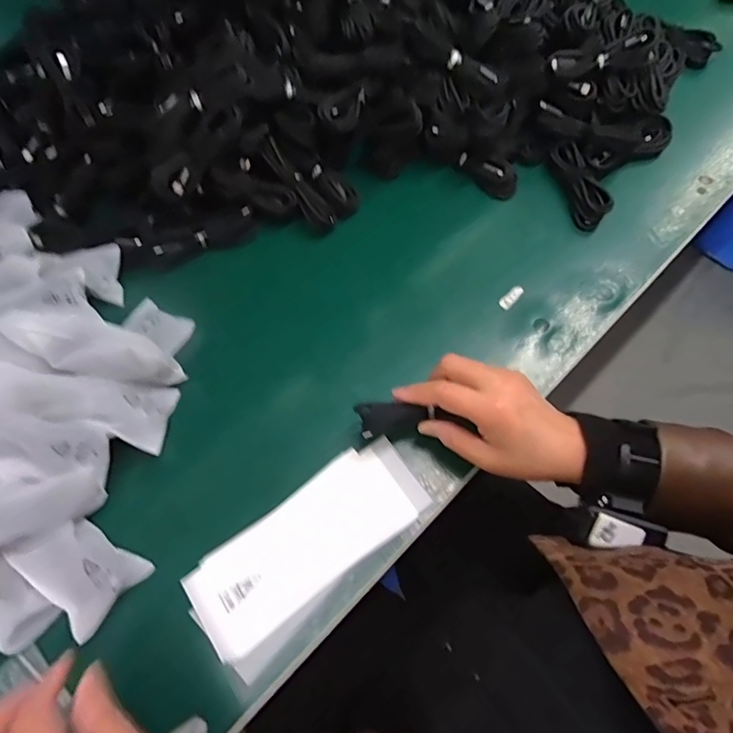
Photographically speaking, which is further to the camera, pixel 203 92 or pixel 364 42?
pixel 364 42

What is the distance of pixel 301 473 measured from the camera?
0.520m

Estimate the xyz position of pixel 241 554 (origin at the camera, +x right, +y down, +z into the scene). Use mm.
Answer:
(-102, 152, 381)

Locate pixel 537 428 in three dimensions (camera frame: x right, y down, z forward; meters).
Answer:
(0.123, 0.045, 0.338)

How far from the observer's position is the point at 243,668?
1.140 feet

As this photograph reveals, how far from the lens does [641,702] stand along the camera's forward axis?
0.621 ft

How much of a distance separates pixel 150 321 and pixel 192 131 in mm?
188

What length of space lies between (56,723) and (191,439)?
10.20 inches

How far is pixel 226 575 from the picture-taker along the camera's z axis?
0.372 metres

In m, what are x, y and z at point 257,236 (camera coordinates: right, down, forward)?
(-0.116, -0.139, 0.502)

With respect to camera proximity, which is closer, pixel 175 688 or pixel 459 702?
pixel 459 702

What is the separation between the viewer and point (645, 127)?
51.2cm

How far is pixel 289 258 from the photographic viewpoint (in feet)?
1.703

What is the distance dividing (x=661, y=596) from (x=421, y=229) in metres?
0.383

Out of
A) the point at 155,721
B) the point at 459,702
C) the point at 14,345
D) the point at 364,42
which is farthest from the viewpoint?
the point at 364,42

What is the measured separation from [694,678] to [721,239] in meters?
1.442

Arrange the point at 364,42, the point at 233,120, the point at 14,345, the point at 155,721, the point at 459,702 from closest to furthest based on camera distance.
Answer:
the point at 459,702
the point at 155,721
the point at 14,345
the point at 233,120
the point at 364,42

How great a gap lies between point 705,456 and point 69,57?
2.238 feet

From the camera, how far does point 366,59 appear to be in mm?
480

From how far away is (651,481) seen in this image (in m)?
0.344

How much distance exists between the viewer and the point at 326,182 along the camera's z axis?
0.502 meters

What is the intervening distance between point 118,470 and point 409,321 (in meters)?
0.321
